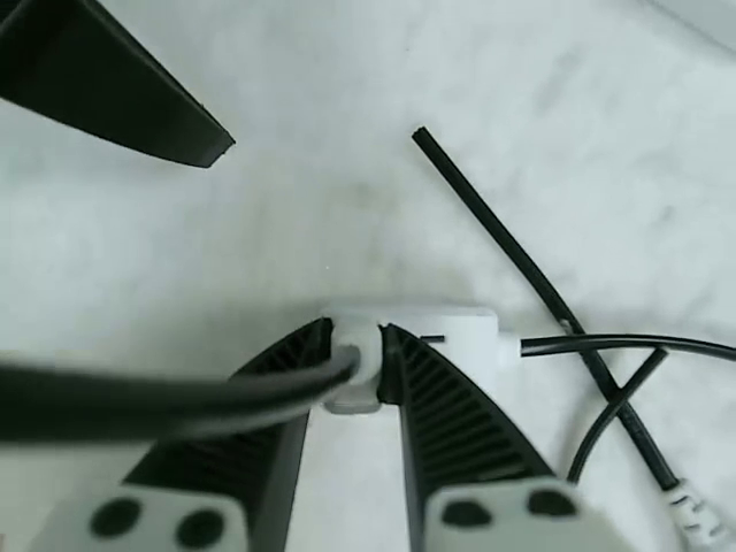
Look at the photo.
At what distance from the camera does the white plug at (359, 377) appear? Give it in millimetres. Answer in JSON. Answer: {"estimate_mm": 128}
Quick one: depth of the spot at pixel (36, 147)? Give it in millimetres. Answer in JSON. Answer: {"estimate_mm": 162}
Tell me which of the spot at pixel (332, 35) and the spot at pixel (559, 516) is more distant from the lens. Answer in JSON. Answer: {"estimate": "spot at pixel (332, 35)"}
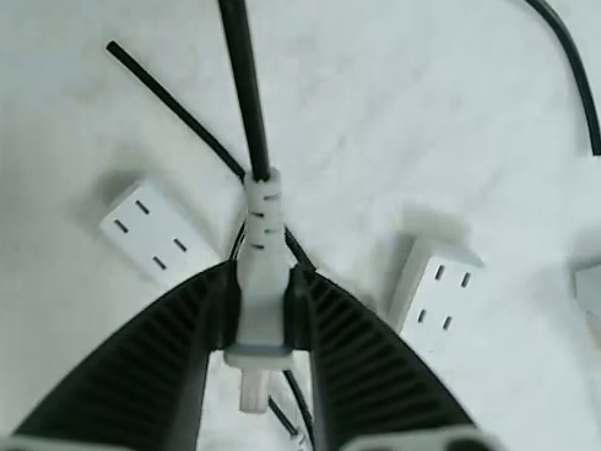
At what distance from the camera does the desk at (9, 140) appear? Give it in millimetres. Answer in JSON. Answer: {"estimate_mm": 239}
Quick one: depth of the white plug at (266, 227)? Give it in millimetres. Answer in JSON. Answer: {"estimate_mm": 124}
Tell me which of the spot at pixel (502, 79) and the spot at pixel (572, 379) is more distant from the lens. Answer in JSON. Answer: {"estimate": "spot at pixel (572, 379)"}
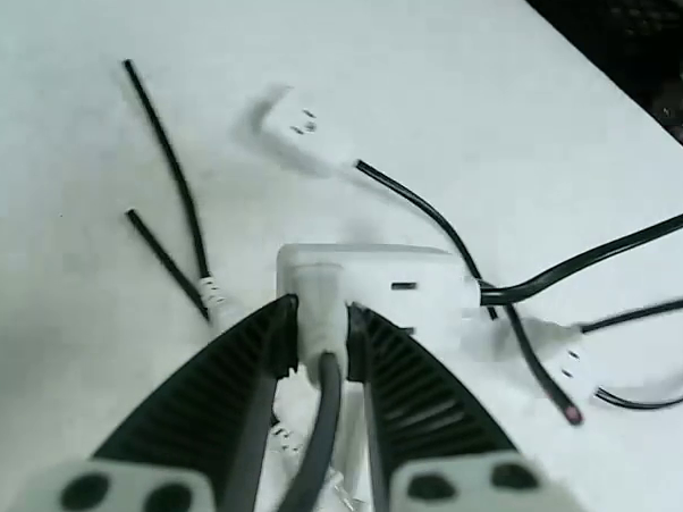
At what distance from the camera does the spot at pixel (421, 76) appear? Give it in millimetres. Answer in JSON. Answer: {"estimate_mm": 353}
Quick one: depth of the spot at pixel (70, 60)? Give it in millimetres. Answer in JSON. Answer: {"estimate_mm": 288}
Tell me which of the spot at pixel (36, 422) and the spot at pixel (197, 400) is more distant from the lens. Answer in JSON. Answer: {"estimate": "spot at pixel (36, 422)"}
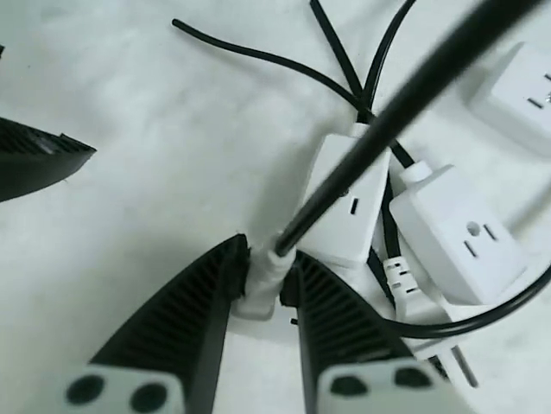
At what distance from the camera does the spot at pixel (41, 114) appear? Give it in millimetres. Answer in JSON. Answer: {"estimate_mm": 164}
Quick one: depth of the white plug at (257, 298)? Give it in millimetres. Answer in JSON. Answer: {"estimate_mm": 128}
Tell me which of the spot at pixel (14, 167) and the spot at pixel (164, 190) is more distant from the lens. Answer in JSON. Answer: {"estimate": "spot at pixel (164, 190)"}
